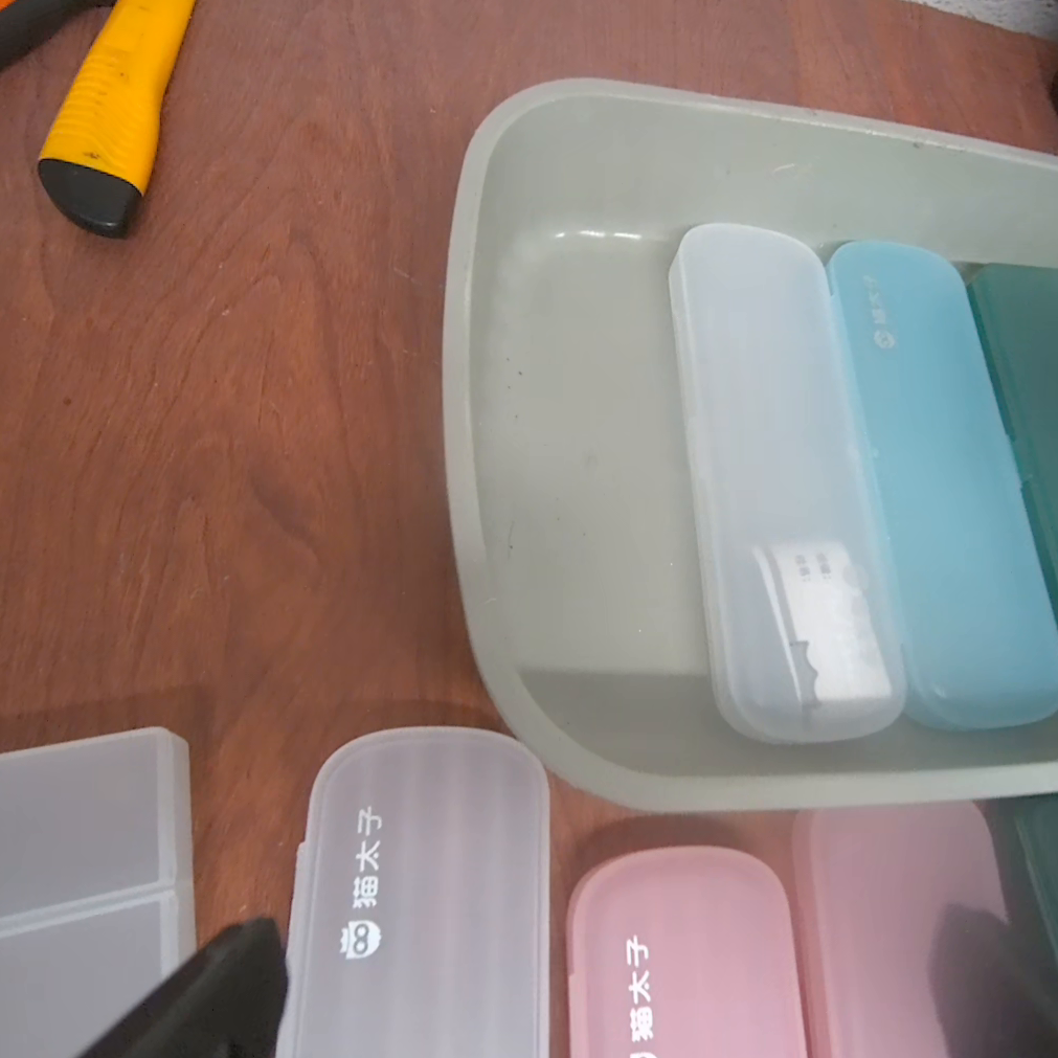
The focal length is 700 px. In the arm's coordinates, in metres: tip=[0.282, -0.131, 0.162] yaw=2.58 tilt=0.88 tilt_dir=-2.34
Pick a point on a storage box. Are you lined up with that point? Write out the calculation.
Storage box: pixel (599, 167)
Where the gripper would land if lowered straight down: (513, 884)
Gap right in the image ≈ 0.020 m
Gap up in the image ≈ 0.257 m
Image right, in the arm's axes = (cos(yaw), sin(yaw)) = (cos(2.58), sin(2.58)) = (-0.846, 0.533)
Image up, in the arm's axes = (-sin(yaw), cos(yaw)) = (-0.533, -0.846)
Move = gap right · image right + gap up · image up = 0.020 · (-0.846, 0.533) + 0.257 · (-0.533, -0.846) = (-0.154, -0.207) m
New position = tip + move = (0.282, -0.131) + (-0.154, -0.207) = (0.128, -0.338) m
Length of the move = √((-0.154)² + (-0.207)²) = 0.258 m
Lined up (within 0.02 m)? 0.258 ≥ 0.02, so no
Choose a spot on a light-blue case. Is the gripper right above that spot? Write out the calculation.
Light-blue case: pixel (982, 647)
Where the gripper would land if lowered straight down: (513, 884)
Gap right in the image ≈ 0.182 m
Gap up in the image ≈ 0.077 m
Image right, in the arm's axes = (cos(yaw), sin(yaw)) = (cos(2.58), sin(2.58)) = (-0.846, 0.533)
Image up, in the arm's axes = (-sin(yaw), cos(yaw)) = (-0.533, -0.846)
Move = gap right · image right + gap up · image up = 0.182 · (-0.846, 0.533) + 0.077 · (-0.533, -0.846) = (-0.195, 0.032) m
New position = tip + move = (0.282, -0.131) + (-0.195, 0.032) = (0.087, -0.099) m
Length of the move = √((-0.195)² + 0.032²) = 0.198 m
Lined up (within 0.02 m)? 0.198 ≥ 0.02, so no
